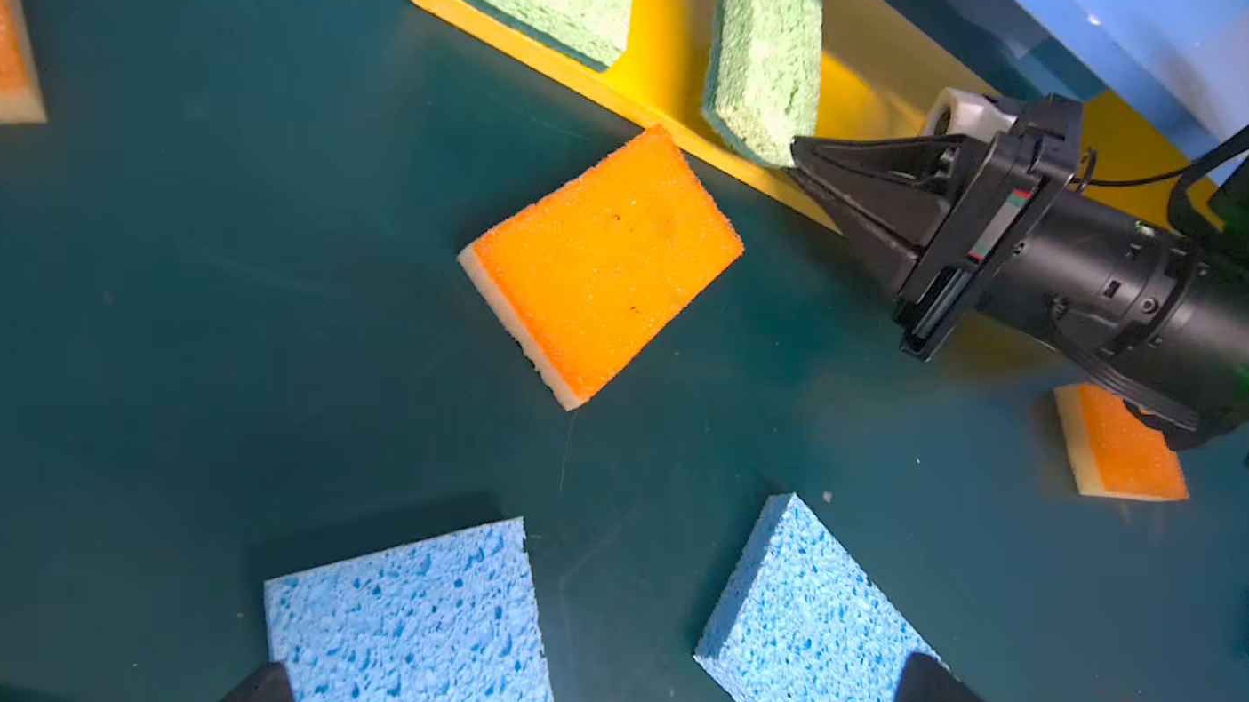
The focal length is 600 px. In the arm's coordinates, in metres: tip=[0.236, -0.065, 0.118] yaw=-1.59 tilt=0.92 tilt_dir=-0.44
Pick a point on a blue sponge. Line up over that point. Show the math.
Blue sponge: at (410, 665)
Spot straight below the gripper: (433, 625)
Offset right in the image ≈ -0.005 m
Offset up in the image ≈ -0.009 m
Image right, in the arm's axes = (cos(yaw), sin(yaw)) = (cos(-1.59), sin(-1.59)) = (-0.019, -1.000)
Image up, in the arm's axes = (-sin(yaw), cos(yaw)) = (1.000, -0.019)
Move = offset right · image right + offset up · image up = -0.005 · (-0.019, -1.000) + (-0.009) · (1.000, -0.019) = (-0.009, 0.005) m
New position = tip + move = (0.236, -0.065) + (-0.009, 0.005) = (0.227, -0.060) m
Length of the move = √((-0.009)² + 0.005²) = 0.010 m
Already lined up (within 0.02 m)? 0.010 < 0.02, so yes
